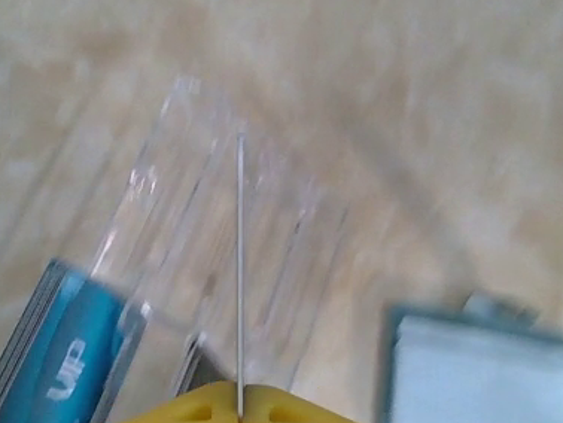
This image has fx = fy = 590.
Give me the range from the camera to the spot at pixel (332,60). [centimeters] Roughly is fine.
~40 cm
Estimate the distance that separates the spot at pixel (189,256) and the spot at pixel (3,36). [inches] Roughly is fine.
~8 in
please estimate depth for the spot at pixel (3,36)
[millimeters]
~378 mm
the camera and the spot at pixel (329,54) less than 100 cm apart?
Yes
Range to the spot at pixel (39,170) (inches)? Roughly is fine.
~14 in
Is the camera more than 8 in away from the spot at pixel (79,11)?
Yes
